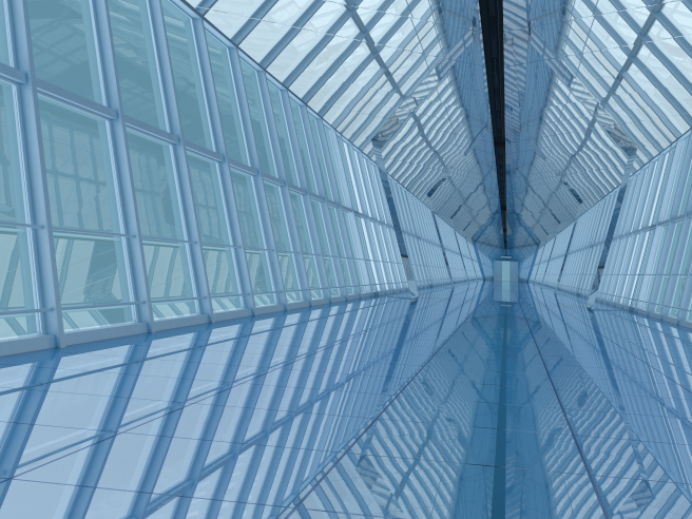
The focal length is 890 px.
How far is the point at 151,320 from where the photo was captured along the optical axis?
32.3 feet

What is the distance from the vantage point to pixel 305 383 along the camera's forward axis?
6480mm

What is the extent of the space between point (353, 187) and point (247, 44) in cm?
1100

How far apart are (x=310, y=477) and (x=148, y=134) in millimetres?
7994

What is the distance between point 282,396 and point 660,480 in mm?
2432

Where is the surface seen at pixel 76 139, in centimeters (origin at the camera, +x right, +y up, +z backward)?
(-1033, 446, -3462)

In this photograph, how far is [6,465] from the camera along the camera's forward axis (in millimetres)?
3663

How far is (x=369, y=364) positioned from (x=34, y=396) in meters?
3.22

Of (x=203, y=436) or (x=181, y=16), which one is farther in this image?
(x=181, y=16)

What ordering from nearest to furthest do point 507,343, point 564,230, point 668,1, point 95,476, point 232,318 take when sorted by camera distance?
1. point 95,476
2. point 668,1
3. point 507,343
4. point 232,318
5. point 564,230

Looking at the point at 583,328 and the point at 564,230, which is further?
the point at 564,230

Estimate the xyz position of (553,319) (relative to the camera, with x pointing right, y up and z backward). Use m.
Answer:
(3.91, -1.04, -18.00)

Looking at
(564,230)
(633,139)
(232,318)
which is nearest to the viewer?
(232,318)

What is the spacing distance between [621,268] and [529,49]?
1453cm

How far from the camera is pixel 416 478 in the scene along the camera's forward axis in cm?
384

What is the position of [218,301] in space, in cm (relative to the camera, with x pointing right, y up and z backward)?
(-373, -110, -2793)

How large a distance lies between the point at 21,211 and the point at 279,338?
2860 centimetres

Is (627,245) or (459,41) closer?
(459,41)

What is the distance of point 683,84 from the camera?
16008mm

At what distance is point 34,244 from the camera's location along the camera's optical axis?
7.91 m

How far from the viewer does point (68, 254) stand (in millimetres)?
33379

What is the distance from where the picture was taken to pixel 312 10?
1165 cm

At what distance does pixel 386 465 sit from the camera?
403 centimetres
